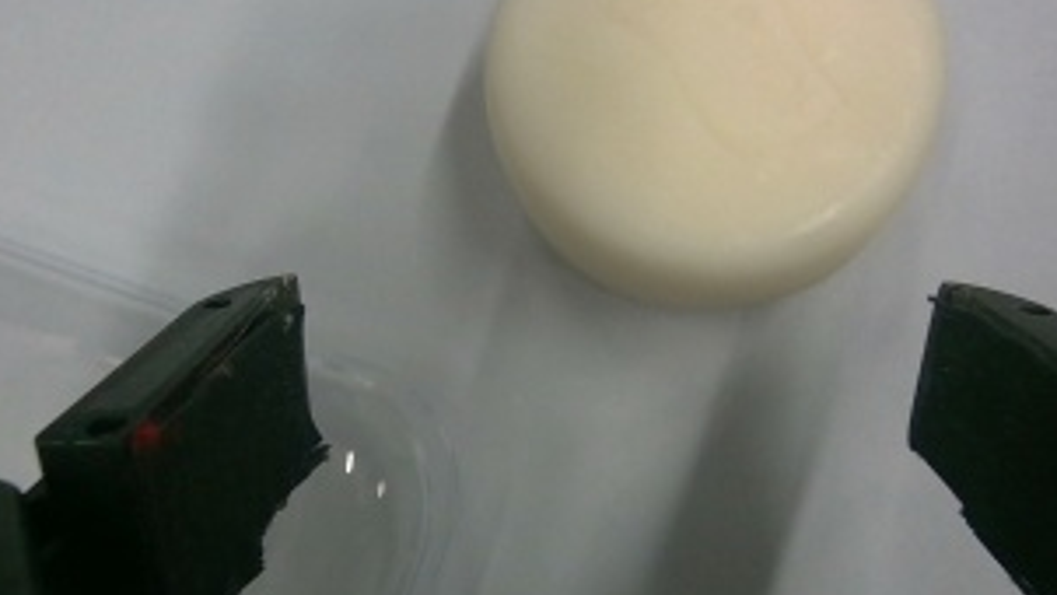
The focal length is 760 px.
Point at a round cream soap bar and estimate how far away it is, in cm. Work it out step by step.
Pixel: (715, 85)
Endpoints: (488, 92), (943, 92)
Size in the image = 943 − 488 = 455 px
True size ≈ 6.2 cm
Depth = focal length × true size ÷ size in the image = 760 × 6.2 ÷ 455 = 10.4 cm
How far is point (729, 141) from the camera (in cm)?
10.0
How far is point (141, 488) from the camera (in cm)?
6.3
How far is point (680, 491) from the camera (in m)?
0.13
